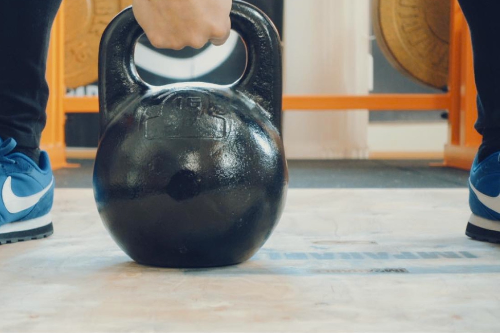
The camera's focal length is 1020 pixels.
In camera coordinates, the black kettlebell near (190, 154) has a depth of ninety-four centimetres.
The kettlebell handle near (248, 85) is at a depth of one hundred two centimetres.
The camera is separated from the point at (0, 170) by one hundred fifteen centimetres.
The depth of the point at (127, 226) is ninety-eight centimetres.
